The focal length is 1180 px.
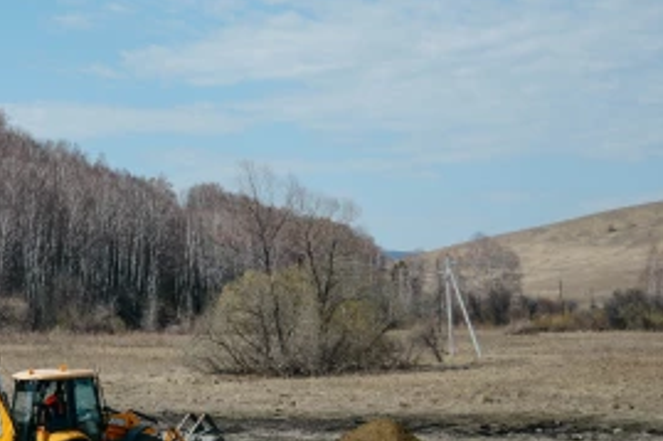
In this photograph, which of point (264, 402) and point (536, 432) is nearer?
point (536, 432)

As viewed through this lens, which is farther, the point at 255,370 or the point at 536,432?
the point at 255,370

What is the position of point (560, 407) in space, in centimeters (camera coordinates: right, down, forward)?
(729, 605, 3947)

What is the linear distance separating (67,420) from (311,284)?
3267 centimetres

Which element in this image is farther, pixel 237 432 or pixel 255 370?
pixel 255 370

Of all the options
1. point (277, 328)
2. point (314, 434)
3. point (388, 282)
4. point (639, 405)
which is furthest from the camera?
point (388, 282)

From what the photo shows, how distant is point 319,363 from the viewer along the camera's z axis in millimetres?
52101

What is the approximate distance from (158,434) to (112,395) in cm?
2008

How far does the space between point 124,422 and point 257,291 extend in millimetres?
30471

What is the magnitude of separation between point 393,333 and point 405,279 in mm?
15075

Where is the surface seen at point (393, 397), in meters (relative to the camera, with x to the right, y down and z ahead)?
(2.15, 6.36, 42.95)

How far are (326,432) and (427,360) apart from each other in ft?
91.1

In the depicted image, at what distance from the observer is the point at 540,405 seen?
40258mm

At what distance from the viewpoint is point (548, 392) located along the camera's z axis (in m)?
43.7

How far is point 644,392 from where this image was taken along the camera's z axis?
42593mm

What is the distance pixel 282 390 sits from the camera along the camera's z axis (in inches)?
1781

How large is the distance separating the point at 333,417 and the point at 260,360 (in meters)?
15.4

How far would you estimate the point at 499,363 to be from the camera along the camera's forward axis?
58.5 m

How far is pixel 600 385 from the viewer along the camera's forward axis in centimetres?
4550

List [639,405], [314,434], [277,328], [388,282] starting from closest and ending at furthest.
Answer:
[314,434], [639,405], [277,328], [388,282]

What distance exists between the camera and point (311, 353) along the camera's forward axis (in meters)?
51.8

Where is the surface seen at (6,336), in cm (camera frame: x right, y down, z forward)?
(-2122, 762, 7534)

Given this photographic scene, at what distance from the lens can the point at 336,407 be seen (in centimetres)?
3967
